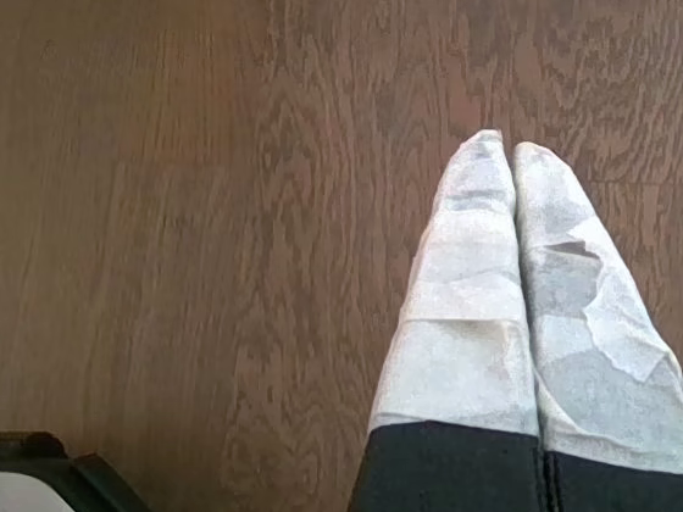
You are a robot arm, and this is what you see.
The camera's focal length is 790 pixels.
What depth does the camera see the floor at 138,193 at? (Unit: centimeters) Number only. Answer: 74.1
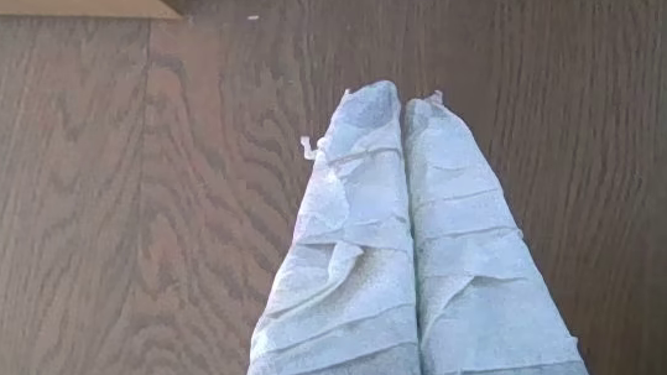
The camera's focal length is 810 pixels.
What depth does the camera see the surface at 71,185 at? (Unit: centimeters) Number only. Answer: 62.4
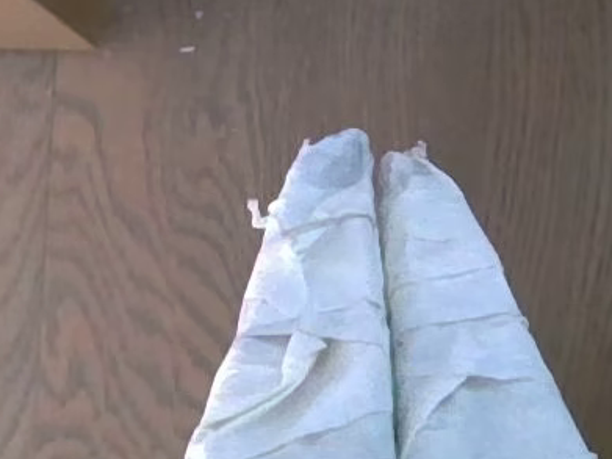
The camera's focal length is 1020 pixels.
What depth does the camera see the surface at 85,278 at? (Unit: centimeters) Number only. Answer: 62.1
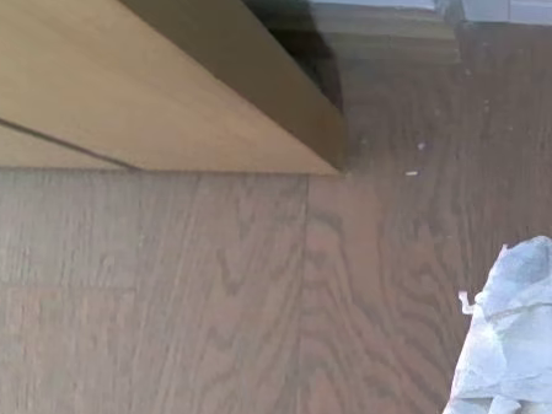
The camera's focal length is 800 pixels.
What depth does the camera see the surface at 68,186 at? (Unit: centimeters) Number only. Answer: 69.2
